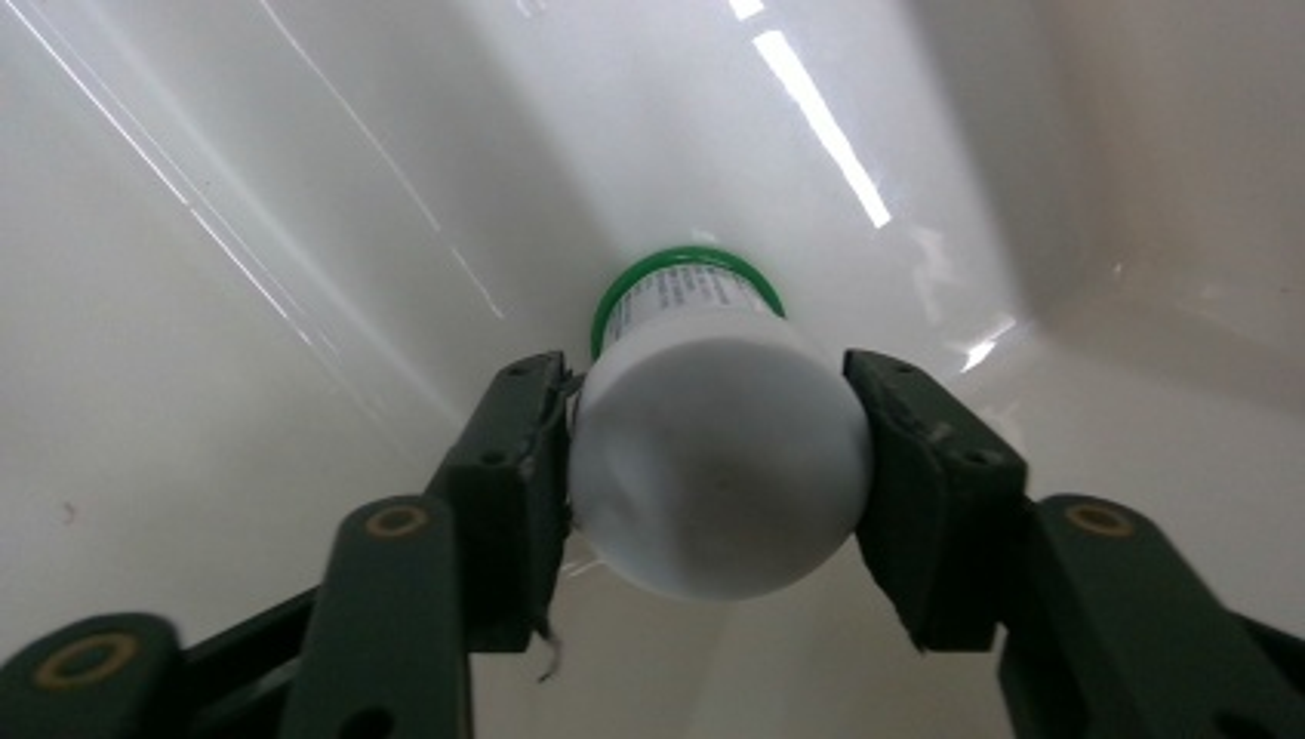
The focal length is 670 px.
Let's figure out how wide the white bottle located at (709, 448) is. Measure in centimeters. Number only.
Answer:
3.7
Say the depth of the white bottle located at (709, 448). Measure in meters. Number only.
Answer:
0.083
